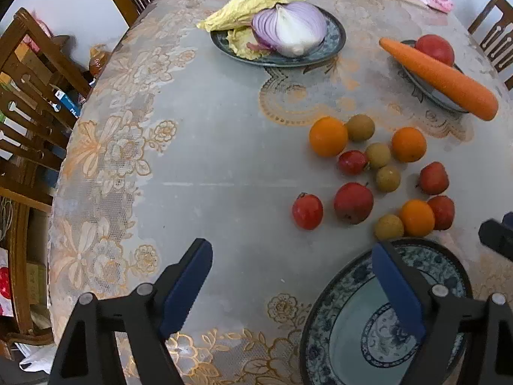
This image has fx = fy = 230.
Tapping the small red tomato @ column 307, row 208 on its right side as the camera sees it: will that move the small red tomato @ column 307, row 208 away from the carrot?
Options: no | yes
yes

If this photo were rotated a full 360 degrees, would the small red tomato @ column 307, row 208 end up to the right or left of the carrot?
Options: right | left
left

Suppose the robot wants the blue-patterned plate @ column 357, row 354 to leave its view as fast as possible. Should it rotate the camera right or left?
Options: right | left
left

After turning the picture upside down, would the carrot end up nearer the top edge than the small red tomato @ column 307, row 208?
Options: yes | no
no

